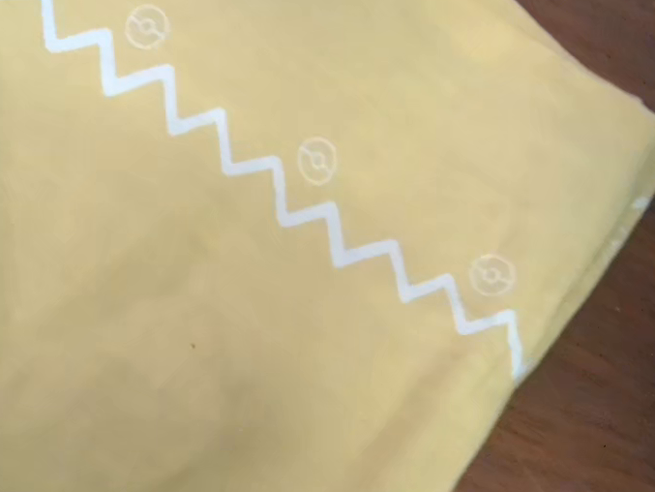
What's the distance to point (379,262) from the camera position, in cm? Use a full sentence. From where the picture was taken, point (379,262) is about 17.5 centimetres away.
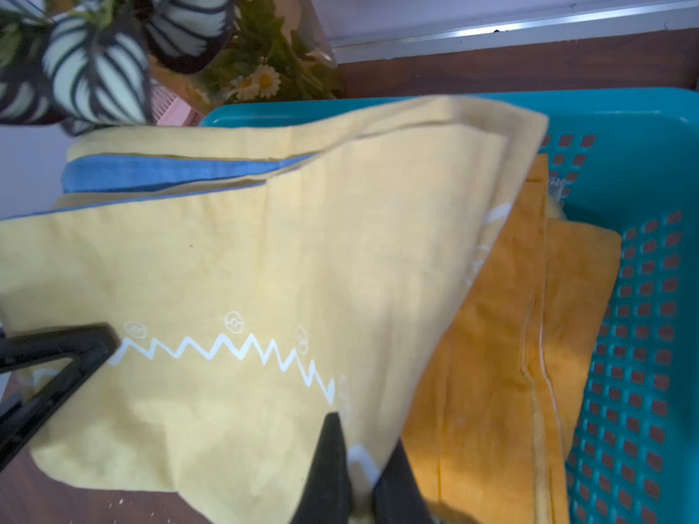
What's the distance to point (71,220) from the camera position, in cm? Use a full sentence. From where the picture was taken, point (71,220) is about 13.3 centimetres away.
